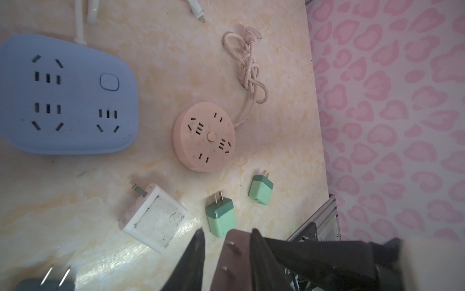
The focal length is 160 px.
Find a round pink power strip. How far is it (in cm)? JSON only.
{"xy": [204, 134], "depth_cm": 23.9}
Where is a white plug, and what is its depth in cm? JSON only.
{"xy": [197, 10], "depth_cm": 25.7}
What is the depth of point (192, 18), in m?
0.275
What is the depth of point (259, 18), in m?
0.400
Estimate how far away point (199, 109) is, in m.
0.236
